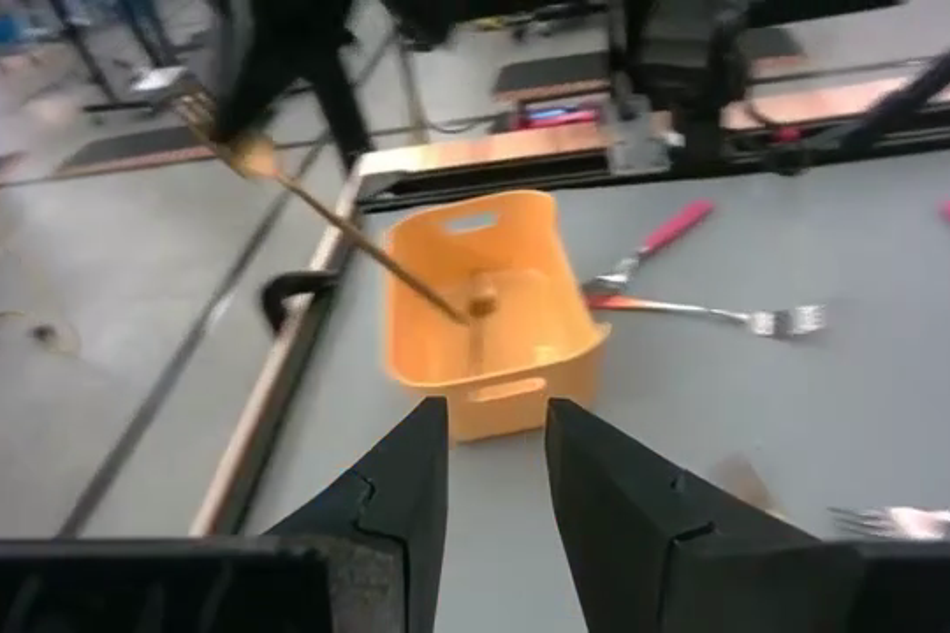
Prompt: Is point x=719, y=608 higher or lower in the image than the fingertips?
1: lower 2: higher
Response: 1

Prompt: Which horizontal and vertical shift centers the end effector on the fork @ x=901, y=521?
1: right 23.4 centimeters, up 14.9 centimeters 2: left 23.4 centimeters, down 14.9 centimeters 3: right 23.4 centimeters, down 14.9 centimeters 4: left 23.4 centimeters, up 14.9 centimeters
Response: 3

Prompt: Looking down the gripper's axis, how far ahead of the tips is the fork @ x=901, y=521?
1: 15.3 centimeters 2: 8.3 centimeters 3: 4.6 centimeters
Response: 1

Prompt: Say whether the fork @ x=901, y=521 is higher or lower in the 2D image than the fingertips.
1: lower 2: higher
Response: 1

